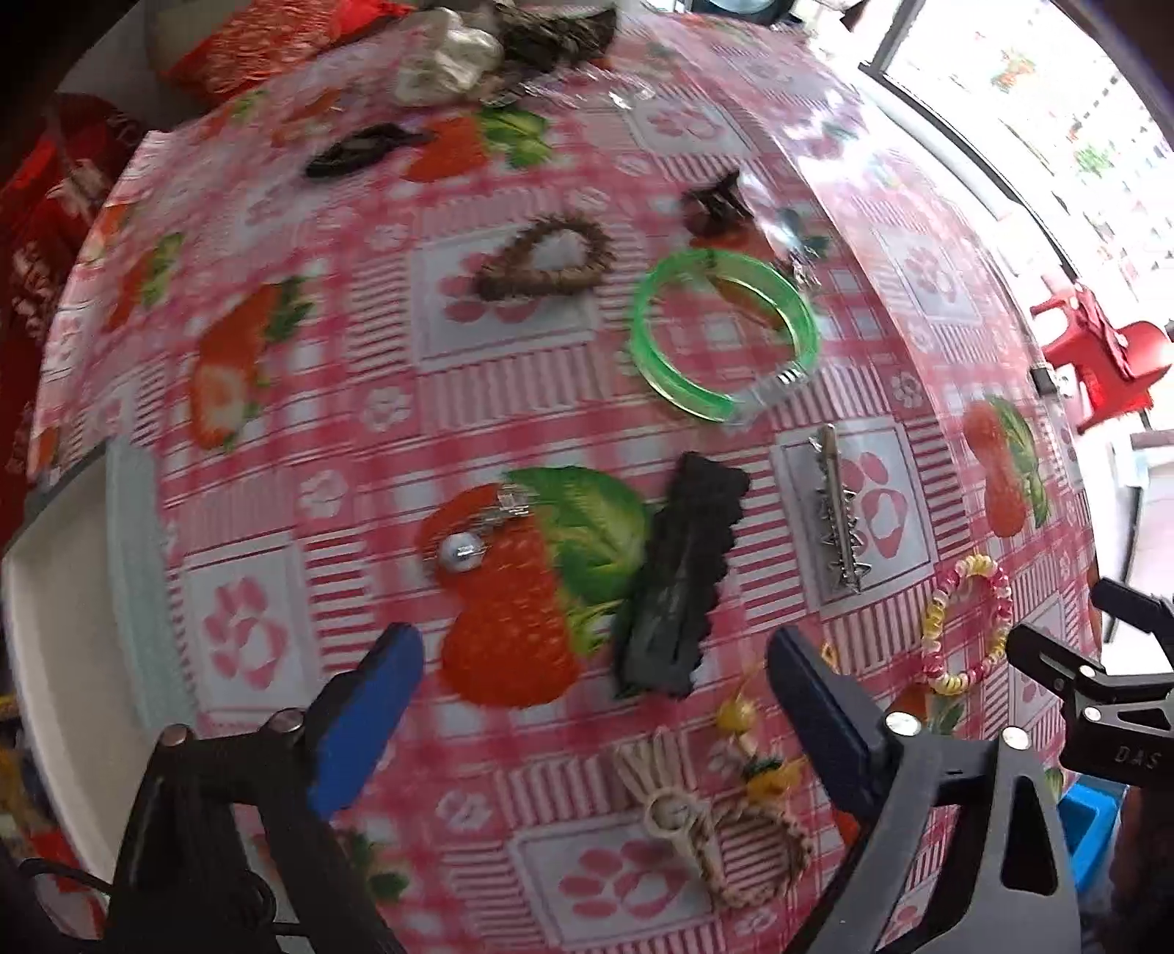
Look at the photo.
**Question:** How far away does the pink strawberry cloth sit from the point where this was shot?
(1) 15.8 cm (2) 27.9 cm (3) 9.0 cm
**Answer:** (1) 15.8 cm

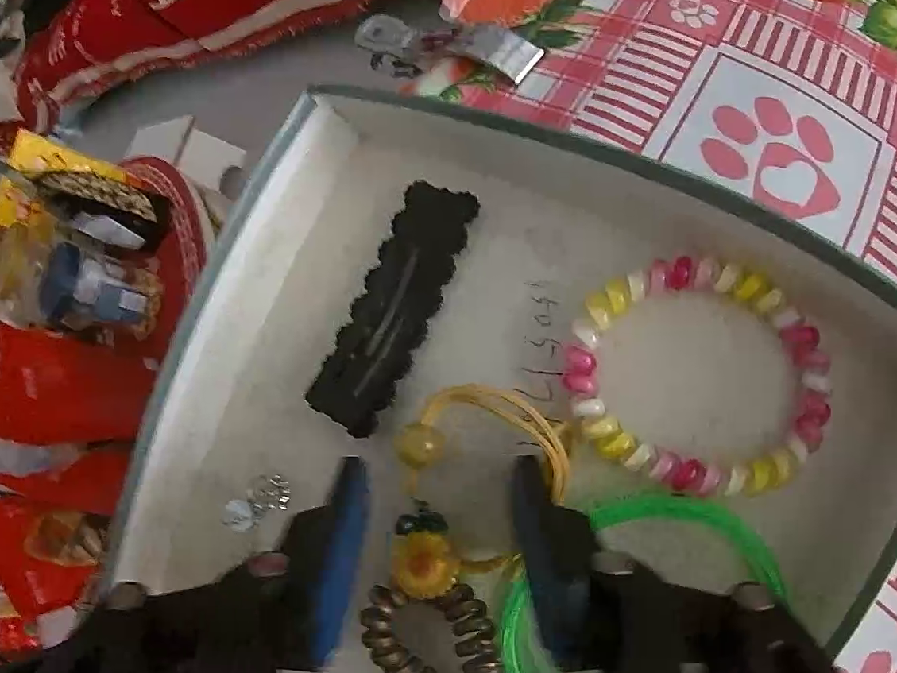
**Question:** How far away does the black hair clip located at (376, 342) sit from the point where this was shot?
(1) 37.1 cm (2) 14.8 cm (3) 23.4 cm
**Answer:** (2) 14.8 cm

